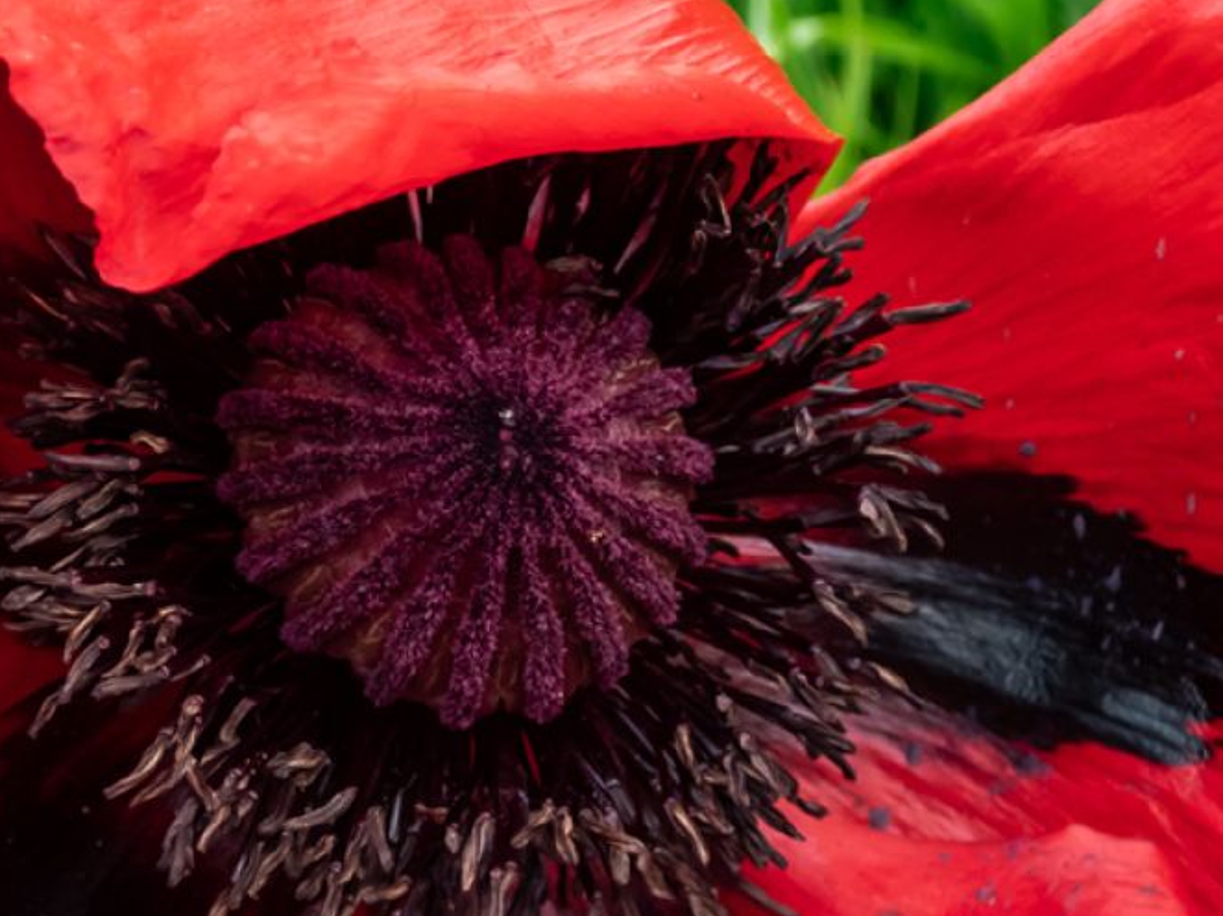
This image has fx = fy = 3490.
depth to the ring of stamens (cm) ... 17
